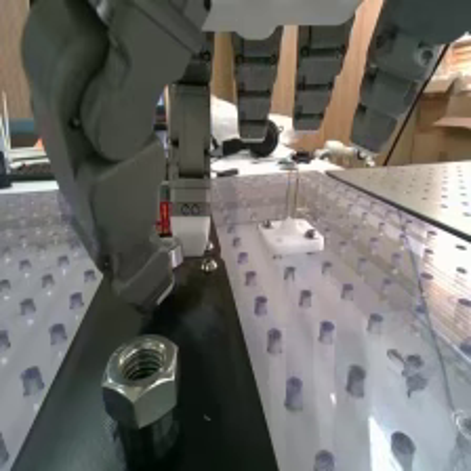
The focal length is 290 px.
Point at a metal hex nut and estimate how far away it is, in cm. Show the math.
Location: (139, 385)
Opposite edges: (104, 381), (177, 381)
Size in pixels = 177 - 104 = 73 px
Physical size ~ 1.9 cm
Depth = focal length * physical size / size in pixels = 290 * 1.9 / 73 = 7.5 cm
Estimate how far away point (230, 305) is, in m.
0.132
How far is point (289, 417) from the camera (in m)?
0.094
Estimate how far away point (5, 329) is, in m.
0.135
